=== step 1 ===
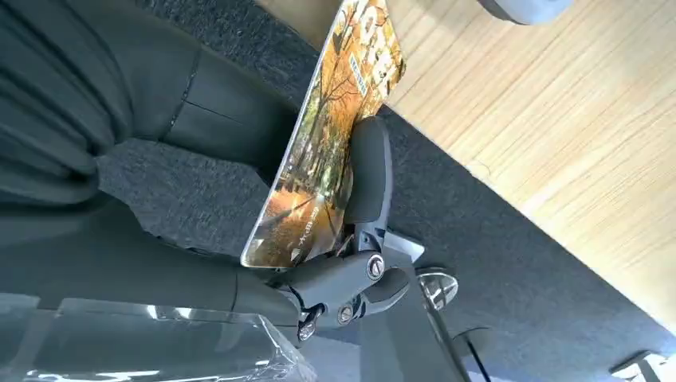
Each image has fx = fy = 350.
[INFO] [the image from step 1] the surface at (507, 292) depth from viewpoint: 1.7 m
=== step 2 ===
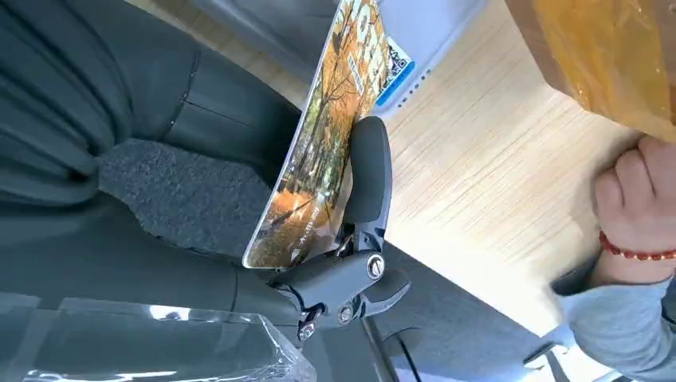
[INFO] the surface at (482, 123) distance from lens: 0.2 m
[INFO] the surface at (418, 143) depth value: 0.2 m
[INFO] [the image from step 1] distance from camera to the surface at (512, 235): 1.4 m
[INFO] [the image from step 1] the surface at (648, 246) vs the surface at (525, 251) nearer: The surface at (648, 246)
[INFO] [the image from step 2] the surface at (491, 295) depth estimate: 0.3 m
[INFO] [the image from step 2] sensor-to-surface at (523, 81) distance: 0.2 m
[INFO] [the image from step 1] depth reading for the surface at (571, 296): 1.9 m
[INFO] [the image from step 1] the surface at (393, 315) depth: 1.0 m
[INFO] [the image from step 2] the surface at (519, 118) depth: 0.2 m
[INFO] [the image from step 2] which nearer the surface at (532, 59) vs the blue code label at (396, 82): The blue code label at (396, 82)
